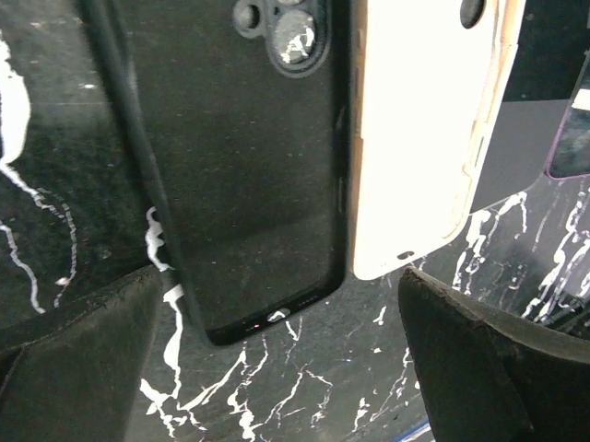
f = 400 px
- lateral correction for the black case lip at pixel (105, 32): 4.4 centimeters left
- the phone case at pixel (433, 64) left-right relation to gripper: Right
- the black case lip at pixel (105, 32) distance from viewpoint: 10.3 centimeters
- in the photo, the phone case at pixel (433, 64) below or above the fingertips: Above
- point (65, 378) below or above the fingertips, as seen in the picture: Below
